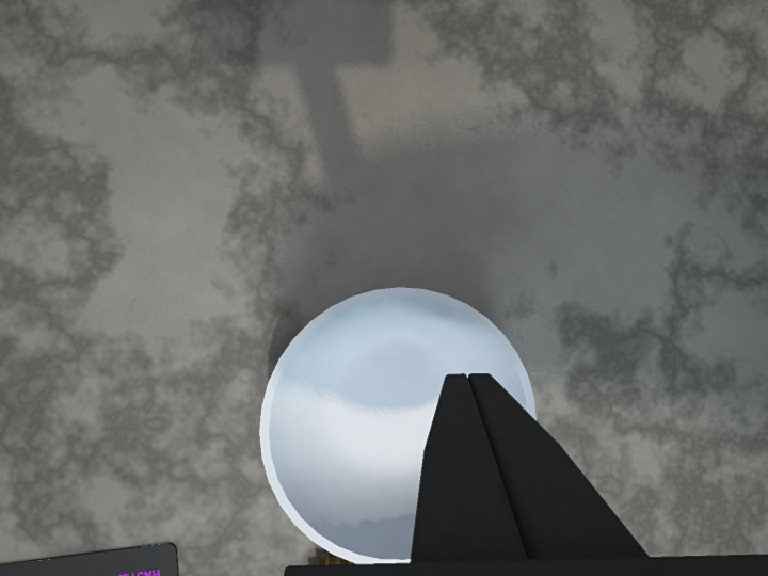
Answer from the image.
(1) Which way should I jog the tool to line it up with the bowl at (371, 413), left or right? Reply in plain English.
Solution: To bring the tool in line with the bowl, nudge it left.
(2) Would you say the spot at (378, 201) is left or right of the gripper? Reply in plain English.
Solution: Measured against the claw, the spot at (378, 201) lies left.
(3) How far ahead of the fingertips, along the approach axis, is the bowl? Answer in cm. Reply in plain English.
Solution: The forward distance from the fingertips along the gripper's pointing direction to the bowl is 1.0 cm.
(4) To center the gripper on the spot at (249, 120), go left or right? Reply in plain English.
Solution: For alignment with the spot at (249, 120), the direction of travel is left.
